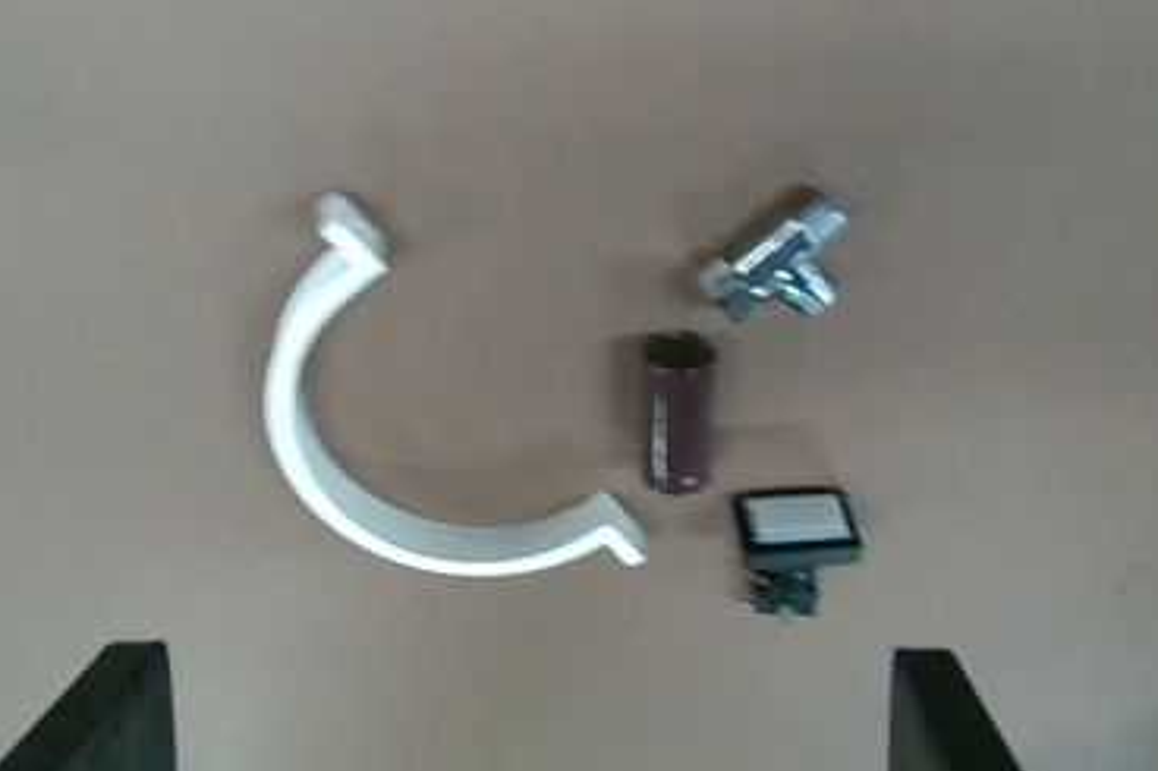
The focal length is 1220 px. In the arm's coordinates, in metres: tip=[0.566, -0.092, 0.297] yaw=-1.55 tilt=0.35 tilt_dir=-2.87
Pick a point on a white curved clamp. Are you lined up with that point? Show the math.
White curved clamp: pixel (350, 265)
Spot straight below the gripper: (497, 87)
Offset right in the picture: about -0.057 m
Offset up in the picture: about -0.061 m
Picture right, in the arm's axes = (cos(yaw), sin(yaw)) = (cos(-1.55), sin(-1.55)) = (0.021, -1.000)
Picture up, in the arm's axes = (-sin(yaw), cos(yaw)) = (1.000, 0.021)
Move = offset right * picture right + offset up * picture up = -0.057 * (0.021, -1.000) + (-0.061) * (1.000, 0.021) = (-0.062, 0.056) m
New position = tip + move = (0.566, -0.092) + (-0.062, 0.056) = (0.504, -0.036) m
Distance to move = sqrt((-0.062)^2 + 0.056^2) = 0.084 m
Lined up (within 0.02 m)? 0.084 >= 0.02, so no
